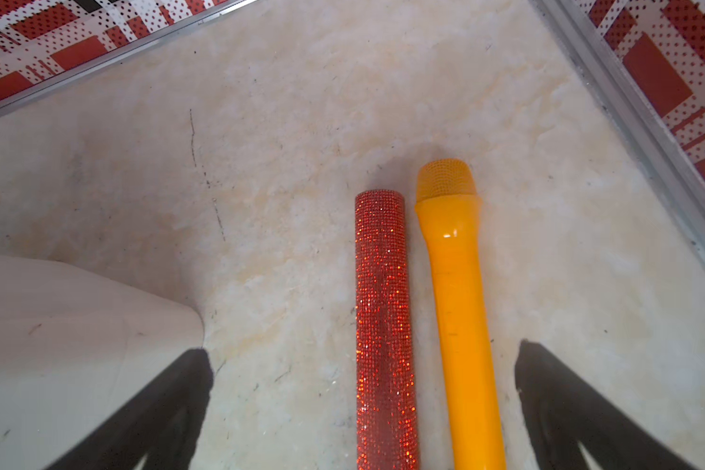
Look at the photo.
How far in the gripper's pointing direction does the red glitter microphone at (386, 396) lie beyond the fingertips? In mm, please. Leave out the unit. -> 68
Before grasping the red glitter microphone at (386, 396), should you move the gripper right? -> Yes.
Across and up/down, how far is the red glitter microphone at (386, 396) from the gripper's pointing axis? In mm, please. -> 16 to the right, then 114 down
